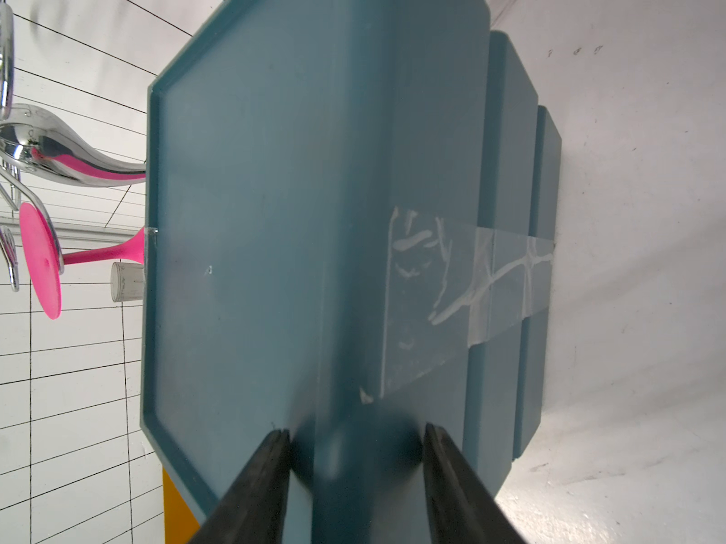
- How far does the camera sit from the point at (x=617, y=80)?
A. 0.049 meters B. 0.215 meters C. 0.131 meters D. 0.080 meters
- B
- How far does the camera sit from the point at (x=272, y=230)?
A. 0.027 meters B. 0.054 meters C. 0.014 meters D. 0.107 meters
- D
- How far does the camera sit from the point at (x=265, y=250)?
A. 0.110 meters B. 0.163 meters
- A
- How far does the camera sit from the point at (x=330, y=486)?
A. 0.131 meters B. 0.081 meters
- B
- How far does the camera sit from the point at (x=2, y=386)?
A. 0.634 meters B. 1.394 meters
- A
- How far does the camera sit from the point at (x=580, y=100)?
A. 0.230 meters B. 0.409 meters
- A
